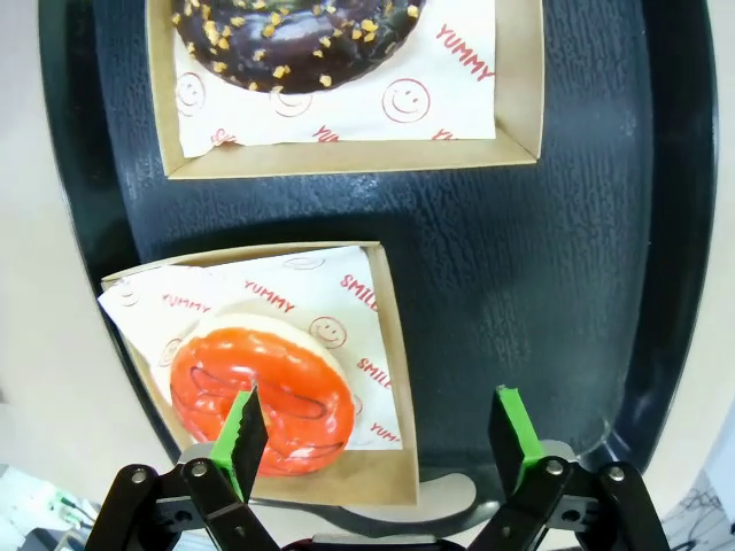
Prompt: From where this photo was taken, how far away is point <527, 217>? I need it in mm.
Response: 162 mm

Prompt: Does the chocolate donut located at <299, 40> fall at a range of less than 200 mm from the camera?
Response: Yes

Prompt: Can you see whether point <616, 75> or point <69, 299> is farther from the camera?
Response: Point <69, 299>

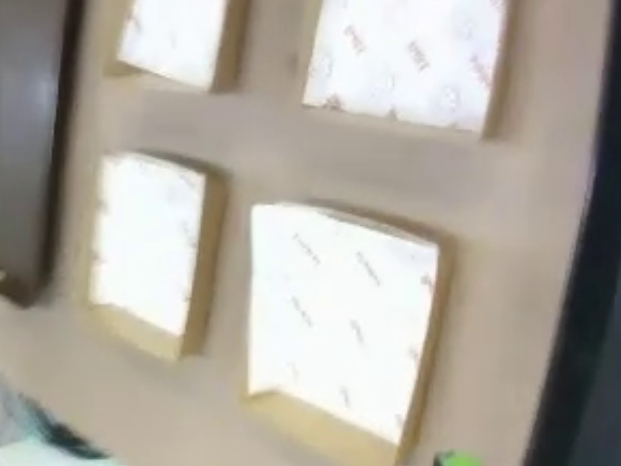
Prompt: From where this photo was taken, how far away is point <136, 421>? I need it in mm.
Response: 632 mm

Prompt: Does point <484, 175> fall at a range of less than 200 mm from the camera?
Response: No

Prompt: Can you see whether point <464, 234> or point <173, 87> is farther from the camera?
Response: Point <173, 87>

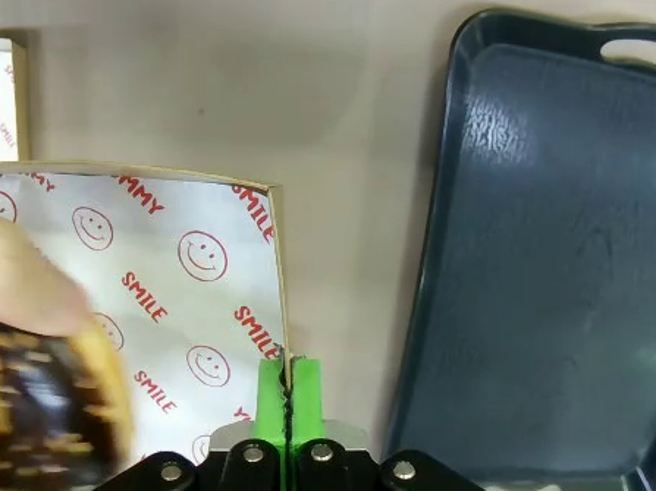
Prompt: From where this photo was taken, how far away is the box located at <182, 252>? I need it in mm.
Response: 149 mm

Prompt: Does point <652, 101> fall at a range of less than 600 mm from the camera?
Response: Yes

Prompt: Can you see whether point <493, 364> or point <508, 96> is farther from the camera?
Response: Point <493, 364>

